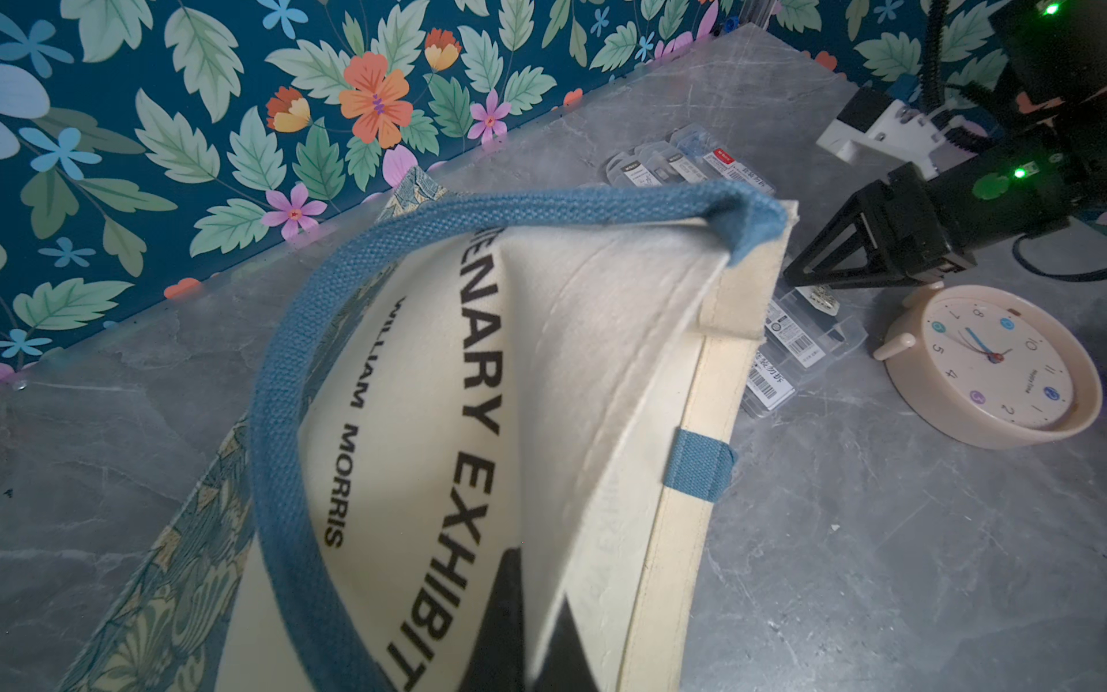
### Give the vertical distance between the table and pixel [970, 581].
Pixel [970, 581] is 0.0 centimeters above the table.

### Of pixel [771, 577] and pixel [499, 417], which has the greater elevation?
The one that's higher is pixel [499, 417].

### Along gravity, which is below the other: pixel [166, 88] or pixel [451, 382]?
The one that's lower is pixel [166, 88].

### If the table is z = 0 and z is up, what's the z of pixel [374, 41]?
Pixel [374, 41] is 12.3 centimeters above the table.

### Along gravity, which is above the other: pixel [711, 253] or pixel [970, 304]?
The one that's higher is pixel [711, 253].

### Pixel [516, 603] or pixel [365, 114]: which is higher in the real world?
Of pixel [516, 603] and pixel [365, 114], pixel [516, 603] is higher.

